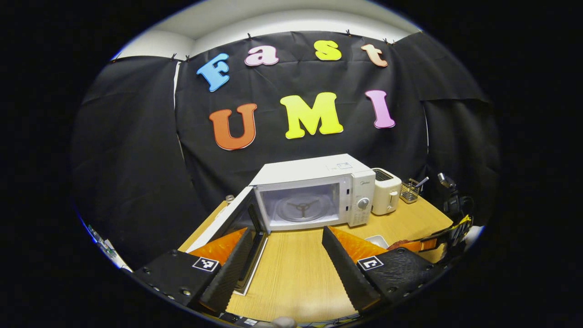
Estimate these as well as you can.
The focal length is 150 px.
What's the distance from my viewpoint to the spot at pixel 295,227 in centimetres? 49.1 cm
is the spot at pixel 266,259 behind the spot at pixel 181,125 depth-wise no
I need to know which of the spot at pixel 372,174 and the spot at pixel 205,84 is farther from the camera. the spot at pixel 205,84
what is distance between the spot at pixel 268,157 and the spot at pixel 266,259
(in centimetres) 61.0 cm
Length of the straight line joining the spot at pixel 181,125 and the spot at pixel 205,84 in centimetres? 35.5 cm
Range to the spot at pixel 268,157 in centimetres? 83.6 cm
